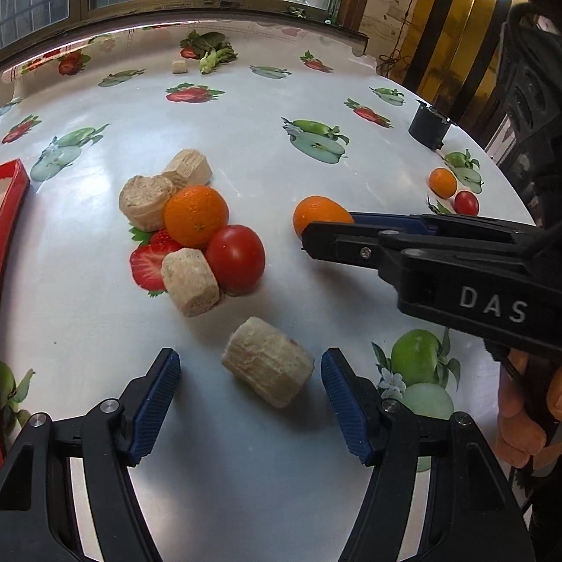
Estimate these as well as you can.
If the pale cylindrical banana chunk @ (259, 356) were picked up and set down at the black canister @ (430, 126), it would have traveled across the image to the right.
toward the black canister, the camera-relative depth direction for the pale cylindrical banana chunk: farther
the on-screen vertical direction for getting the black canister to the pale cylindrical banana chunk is down
